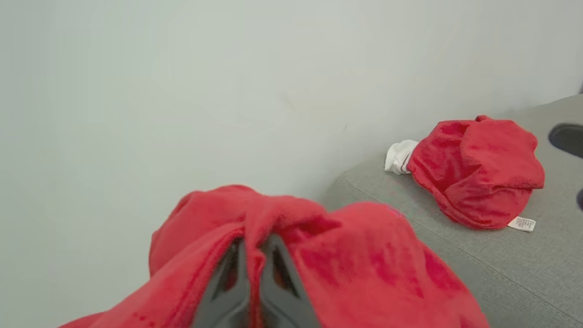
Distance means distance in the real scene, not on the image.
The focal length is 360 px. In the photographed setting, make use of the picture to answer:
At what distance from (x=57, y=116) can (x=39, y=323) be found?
37.1 centimetres

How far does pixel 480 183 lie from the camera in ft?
1.627

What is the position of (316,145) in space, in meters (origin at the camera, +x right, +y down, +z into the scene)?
(0.054, -0.037, 0.798)

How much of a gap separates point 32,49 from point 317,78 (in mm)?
479

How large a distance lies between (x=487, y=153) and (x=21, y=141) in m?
0.644

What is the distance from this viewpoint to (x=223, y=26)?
0.581 m

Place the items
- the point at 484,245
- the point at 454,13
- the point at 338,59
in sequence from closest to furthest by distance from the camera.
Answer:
the point at 484,245
the point at 338,59
the point at 454,13

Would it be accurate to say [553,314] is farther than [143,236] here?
No

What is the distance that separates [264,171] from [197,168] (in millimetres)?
151

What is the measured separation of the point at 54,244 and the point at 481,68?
109.7 cm

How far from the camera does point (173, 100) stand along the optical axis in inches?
22.44

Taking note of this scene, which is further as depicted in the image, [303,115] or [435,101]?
[435,101]

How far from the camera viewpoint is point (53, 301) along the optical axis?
1.801 ft

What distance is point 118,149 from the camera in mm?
540

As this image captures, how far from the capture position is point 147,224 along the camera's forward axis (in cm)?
61.2

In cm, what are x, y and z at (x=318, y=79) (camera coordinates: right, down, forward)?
(5.1, -16.1, 73.5)

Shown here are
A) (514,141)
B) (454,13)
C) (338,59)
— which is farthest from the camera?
(454,13)

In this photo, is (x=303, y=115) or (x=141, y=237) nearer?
(x=141, y=237)

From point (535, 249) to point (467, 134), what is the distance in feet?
0.600

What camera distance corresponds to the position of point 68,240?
534 mm

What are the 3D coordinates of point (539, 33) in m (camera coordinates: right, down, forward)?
(0.716, -0.374, 1.171)

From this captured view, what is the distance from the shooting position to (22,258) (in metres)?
0.496

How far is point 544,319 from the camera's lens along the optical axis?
1.382 ft
